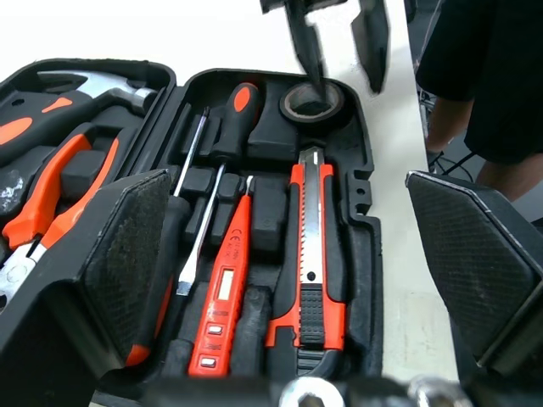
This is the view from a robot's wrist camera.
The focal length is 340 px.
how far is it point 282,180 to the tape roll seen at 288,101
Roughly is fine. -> 69 mm
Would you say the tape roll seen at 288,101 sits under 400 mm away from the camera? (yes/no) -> yes
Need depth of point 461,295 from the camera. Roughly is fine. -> 73 mm
